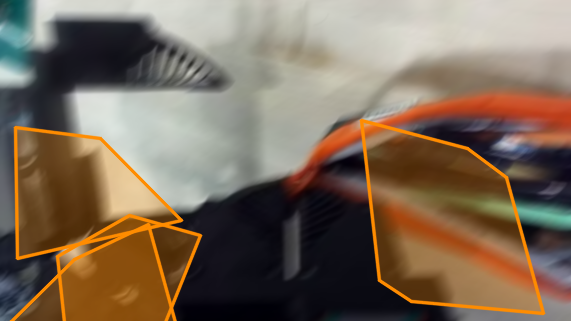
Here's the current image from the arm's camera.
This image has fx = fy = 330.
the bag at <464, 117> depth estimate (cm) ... 18.3
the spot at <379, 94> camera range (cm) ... 27.0
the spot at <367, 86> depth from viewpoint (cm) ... 27.3
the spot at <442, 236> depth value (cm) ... 20.8
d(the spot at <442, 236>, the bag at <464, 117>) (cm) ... 7.7
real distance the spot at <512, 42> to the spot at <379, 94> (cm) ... 9.6
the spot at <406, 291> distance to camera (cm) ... 9.9
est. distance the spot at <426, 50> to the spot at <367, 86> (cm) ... 5.2
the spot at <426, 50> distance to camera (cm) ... 25.0
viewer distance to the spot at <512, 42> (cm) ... 22.7
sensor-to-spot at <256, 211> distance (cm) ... 15.3
